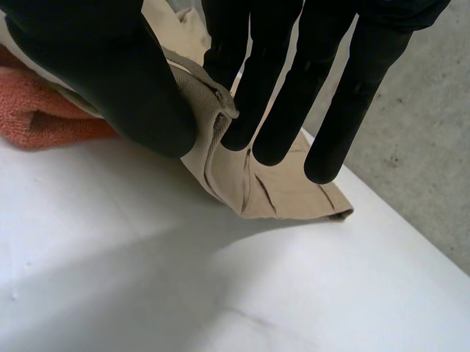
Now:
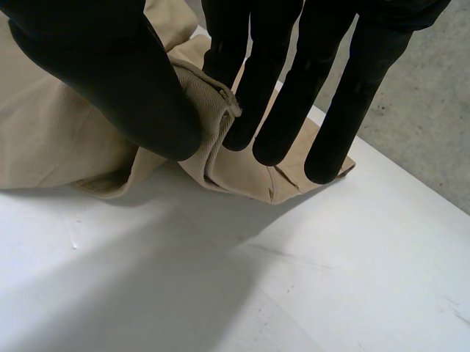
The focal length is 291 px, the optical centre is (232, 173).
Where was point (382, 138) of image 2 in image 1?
[393, 191]
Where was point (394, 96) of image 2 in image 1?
[409, 149]
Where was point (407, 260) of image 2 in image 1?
[407, 340]
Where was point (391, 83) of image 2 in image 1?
[406, 136]
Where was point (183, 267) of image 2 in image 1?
[141, 331]
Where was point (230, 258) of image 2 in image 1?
[200, 323]
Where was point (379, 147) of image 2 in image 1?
[388, 199]
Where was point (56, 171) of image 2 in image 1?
moved
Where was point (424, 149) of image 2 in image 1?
[437, 209]
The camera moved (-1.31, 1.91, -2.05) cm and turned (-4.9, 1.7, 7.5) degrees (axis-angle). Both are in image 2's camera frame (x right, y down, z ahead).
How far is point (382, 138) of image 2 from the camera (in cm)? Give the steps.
Match in image 1: (393, 191)
Lens distortion: small
Without the rotation = (393, 191) rotated by (4.9, -1.7, -7.5) degrees = (381, 146)
Parallax in y = 146 - 138 = 8 px, too small to triangulate
Depth ≈ 62.0 cm
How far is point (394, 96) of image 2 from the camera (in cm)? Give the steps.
Match in image 1: (409, 149)
Lens distortion: small
Without the rotation = (409, 149) rotated by (4.9, -1.7, -7.5) degrees = (394, 102)
Parallax in y = 102 - 96 = 6 px, too small to triangulate
Depth ≈ 58.8 cm
